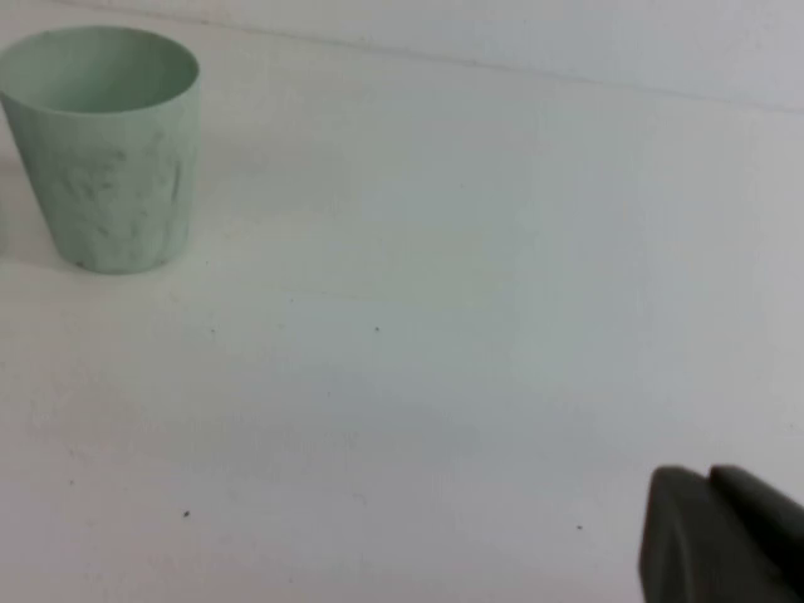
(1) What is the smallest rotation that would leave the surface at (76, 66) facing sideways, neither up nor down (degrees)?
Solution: ~10 deg
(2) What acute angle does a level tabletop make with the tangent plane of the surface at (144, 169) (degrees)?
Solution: ~81 deg
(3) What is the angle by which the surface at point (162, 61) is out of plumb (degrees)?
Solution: ~15 deg
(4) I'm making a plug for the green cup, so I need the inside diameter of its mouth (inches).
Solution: ~2.9 inches
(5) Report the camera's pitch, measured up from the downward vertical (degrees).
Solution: ~49 deg
